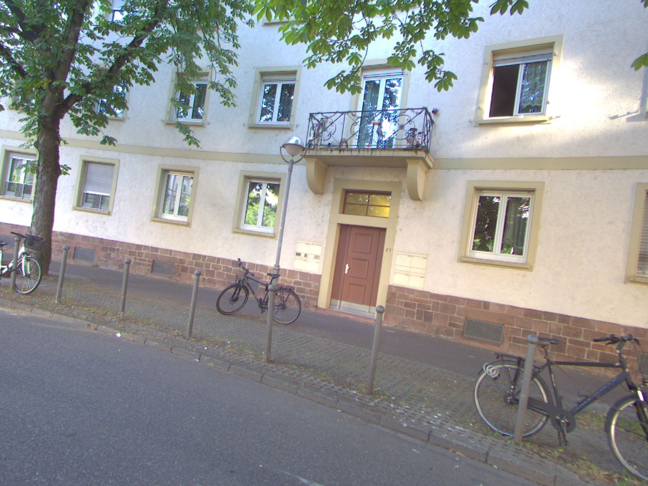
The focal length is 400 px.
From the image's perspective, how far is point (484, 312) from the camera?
8.74 metres

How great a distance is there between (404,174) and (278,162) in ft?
12.0

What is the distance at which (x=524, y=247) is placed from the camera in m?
8.68

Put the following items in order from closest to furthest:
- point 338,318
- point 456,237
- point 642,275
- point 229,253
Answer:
point 642,275 < point 456,237 < point 338,318 < point 229,253

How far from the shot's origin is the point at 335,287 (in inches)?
421

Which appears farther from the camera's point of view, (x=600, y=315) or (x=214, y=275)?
(x=214, y=275)

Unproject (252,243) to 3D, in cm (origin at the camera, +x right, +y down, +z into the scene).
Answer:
(-207, 1, 1148)

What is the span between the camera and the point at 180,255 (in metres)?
12.1

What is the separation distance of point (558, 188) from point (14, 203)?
16210mm

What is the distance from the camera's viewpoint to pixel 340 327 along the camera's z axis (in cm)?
883

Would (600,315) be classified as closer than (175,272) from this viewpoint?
Yes

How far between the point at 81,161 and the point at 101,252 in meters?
3.09

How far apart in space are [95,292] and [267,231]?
4689mm

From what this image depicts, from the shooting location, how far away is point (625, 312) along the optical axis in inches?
298

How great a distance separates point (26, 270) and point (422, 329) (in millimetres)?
8297

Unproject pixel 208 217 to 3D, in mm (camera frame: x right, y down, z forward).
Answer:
(-3524, -756, 12027)

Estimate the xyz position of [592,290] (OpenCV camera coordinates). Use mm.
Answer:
(5132, 874, 7869)

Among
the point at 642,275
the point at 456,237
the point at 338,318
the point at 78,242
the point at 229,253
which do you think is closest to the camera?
the point at 642,275

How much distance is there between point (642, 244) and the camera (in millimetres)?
7645

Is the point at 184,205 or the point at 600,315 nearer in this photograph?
the point at 600,315

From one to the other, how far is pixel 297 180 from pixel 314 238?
1.66 metres

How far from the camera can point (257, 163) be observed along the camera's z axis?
38.1 ft

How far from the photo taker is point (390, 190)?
10.1 metres
